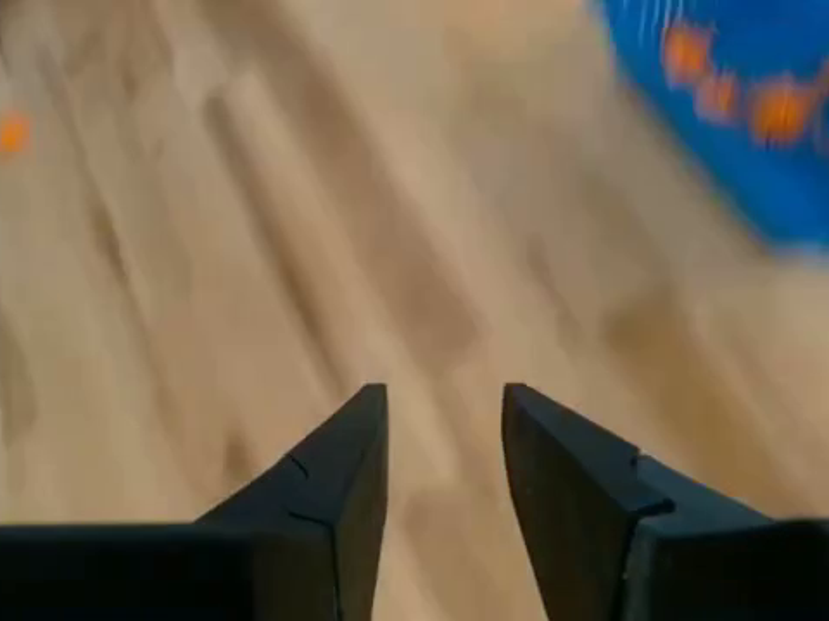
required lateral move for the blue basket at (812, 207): right
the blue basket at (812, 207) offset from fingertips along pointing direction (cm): 10.9
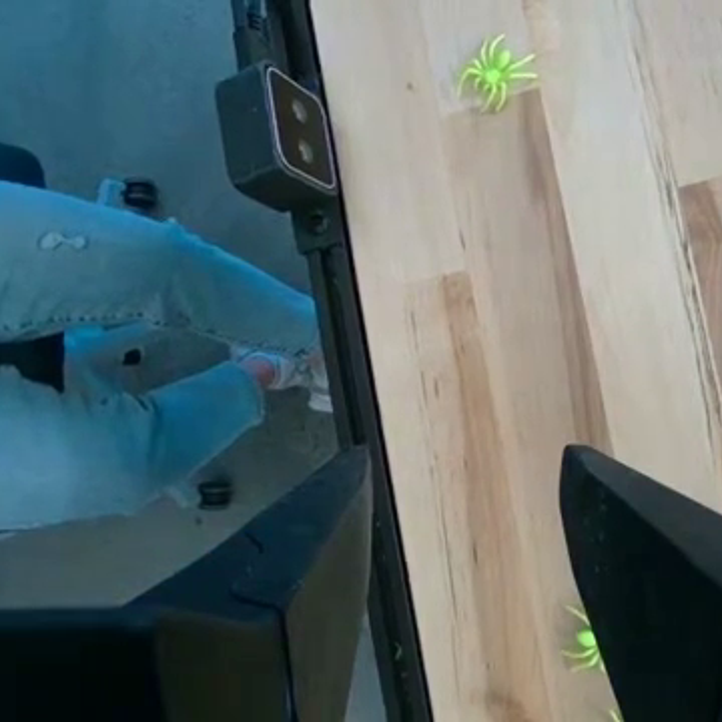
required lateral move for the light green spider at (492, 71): right
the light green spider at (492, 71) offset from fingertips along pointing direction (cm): 21.0
